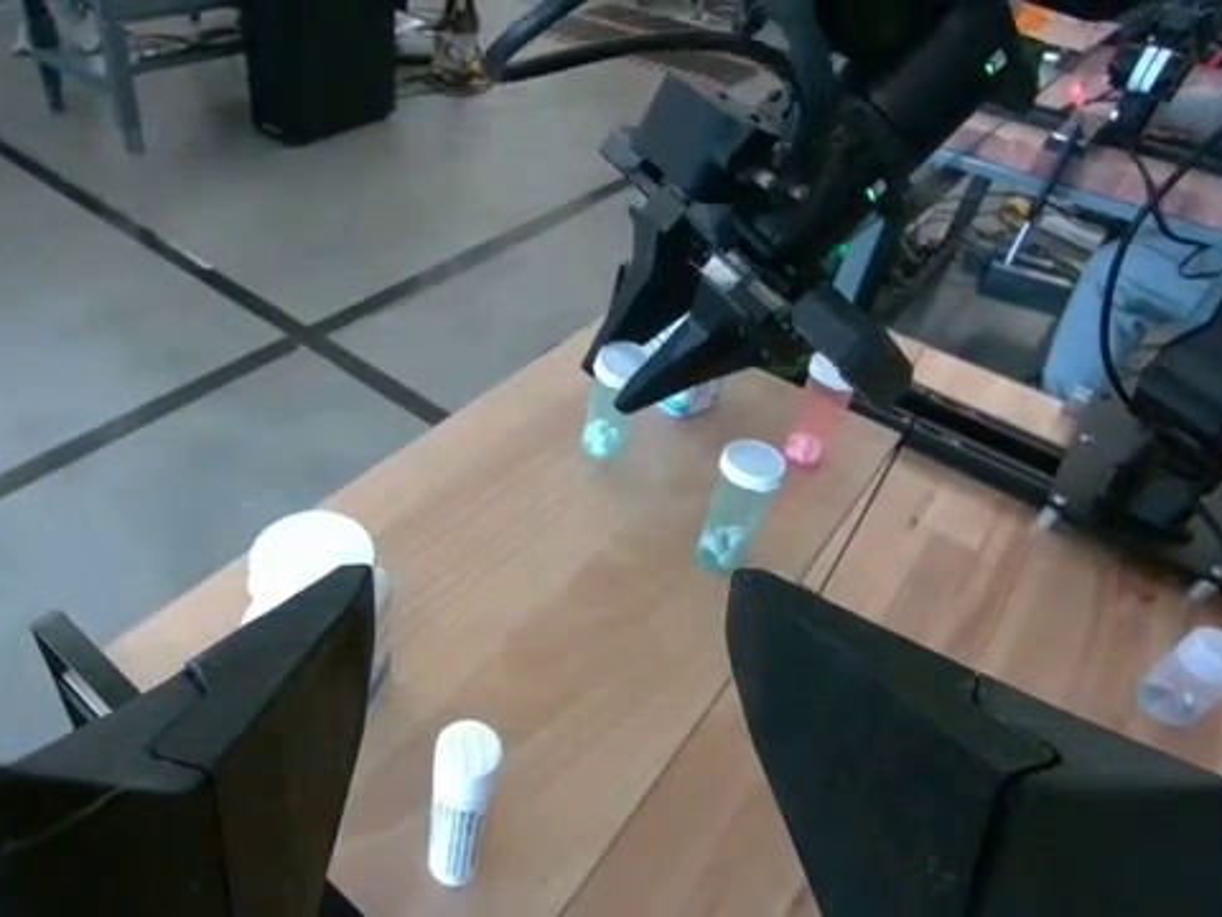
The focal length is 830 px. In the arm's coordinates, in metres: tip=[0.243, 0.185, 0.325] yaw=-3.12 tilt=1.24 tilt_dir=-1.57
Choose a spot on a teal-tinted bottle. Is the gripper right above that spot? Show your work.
Teal-tinted bottle: at (737, 503)
Where the gripper would land: below the image
Error right in the image ≈ 0.104 m
Error up in the image ≈ 0.191 m
Image right, in the arm's axes = (cos(yaw), sin(yaw)) = (cos(-3.12), sin(-3.12)) = (-1.000, -0.022)
Image up, in the arm's axes = (-sin(yaw), cos(yaw)) = (0.022, -1.000)
Move = error right × image right + error up × image up = 0.104 × (-1.000, -0.022) + 0.191 × (0.022, -1.000) = (-0.100, -0.193) m
New position = tip + move = (0.243, 0.185) + (-0.100, -0.193) = (0.143, -0.008) m
Length of the move = √((-0.100)² + (-0.193)²) = 0.217 m
Lined up (within 0.02 m)? 0.217 ≥ 0.02, so no
